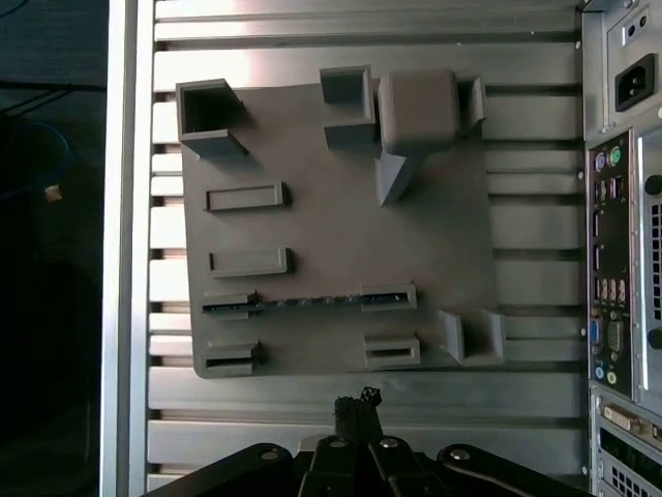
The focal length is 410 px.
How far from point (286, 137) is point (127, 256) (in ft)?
0.488

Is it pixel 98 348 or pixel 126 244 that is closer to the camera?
pixel 126 244

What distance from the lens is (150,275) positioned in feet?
0.997

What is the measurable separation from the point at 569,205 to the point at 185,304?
287 millimetres

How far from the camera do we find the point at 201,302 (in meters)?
0.270

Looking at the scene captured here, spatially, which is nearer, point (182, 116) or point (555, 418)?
point (182, 116)

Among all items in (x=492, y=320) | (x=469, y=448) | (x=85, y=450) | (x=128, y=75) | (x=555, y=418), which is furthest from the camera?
(x=85, y=450)

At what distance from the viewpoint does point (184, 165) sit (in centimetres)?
29.9

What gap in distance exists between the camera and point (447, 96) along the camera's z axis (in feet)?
0.494

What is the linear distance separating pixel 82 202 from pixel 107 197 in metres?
1.001

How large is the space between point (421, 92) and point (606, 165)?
0.579ft

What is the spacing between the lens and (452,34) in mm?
297

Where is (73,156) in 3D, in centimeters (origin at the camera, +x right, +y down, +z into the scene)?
(-73.0, -27.8, 115.9)

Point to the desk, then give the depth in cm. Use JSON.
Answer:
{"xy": [340, 51], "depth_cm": 30.1}

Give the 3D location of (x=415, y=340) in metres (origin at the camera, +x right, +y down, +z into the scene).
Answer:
(0.055, 0.055, 0.262)

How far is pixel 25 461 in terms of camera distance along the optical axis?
111.1cm

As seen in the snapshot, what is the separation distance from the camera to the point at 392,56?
29.9cm

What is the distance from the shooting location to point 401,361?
262 millimetres
